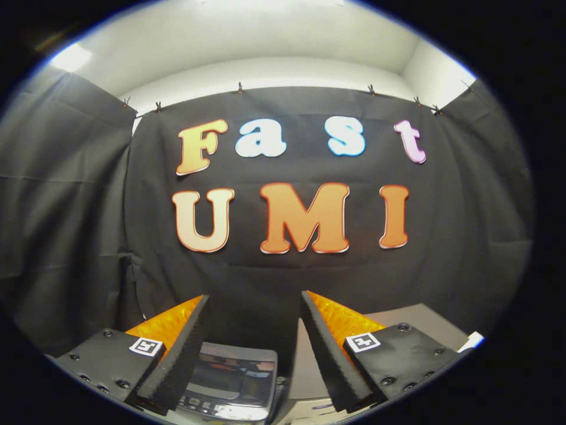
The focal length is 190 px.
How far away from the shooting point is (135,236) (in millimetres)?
739

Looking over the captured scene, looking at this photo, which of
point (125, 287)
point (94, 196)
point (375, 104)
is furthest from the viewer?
point (375, 104)

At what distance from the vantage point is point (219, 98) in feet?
2.824

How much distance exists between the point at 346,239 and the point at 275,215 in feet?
1.066

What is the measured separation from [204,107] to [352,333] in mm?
1187

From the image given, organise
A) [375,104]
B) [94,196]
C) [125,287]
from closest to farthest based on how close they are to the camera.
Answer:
[94,196], [125,287], [375,104]

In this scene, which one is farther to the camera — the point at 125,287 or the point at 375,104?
the point at 375,104

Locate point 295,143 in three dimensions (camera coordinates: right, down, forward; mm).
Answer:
(63, -359, 811)

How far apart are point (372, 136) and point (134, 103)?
73.05 inches

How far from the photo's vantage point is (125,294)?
2.005 feet

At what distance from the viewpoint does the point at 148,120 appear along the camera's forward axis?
83.2 centimetres

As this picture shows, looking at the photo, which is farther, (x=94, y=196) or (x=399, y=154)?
(x=399, y=154)

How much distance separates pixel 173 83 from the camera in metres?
0.994

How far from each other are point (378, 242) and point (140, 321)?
51.49 inches

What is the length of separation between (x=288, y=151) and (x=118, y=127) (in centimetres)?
97.6

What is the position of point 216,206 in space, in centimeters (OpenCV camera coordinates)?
(-28.7, -2.9, 79.1)

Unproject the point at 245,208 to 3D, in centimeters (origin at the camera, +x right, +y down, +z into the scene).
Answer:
(-15.6, -1.9, 78.4)

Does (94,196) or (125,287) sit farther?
(125,287)

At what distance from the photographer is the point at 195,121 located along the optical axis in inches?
33.41

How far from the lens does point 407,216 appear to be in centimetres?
76.0

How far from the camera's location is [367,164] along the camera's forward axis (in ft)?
2.584

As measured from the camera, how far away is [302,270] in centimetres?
75.5

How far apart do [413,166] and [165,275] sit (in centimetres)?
142.6
